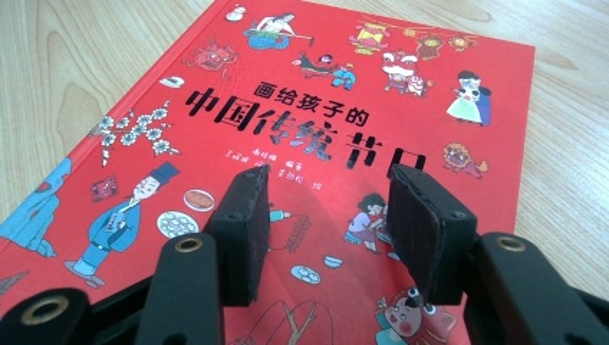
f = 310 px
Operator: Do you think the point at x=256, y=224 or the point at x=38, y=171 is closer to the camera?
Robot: the point at x=256, y=224
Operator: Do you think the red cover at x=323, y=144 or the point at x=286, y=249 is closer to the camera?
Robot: the point at x=286, y=249
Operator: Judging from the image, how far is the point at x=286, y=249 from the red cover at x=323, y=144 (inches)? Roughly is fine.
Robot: around 2 inches
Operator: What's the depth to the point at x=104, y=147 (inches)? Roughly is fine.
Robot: around 5 inches
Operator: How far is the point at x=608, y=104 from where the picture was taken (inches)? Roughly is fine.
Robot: around 6 inches
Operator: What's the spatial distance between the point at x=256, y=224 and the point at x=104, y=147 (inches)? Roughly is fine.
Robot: around 4 inches
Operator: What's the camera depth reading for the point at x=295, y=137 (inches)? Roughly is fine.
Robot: around 5 inches
